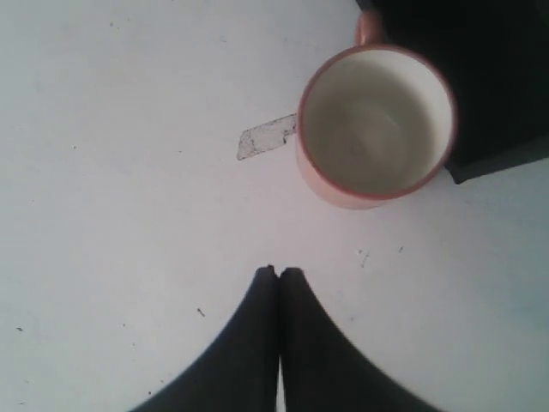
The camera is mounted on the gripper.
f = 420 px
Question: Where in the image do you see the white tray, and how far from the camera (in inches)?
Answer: I can't spot any white tray.

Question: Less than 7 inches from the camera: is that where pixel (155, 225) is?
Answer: Nope.

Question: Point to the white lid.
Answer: I can't tell, because I don't see any white lid.

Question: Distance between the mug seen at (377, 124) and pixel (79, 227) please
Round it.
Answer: 9 inches.

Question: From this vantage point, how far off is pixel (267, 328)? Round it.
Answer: 3 inches.

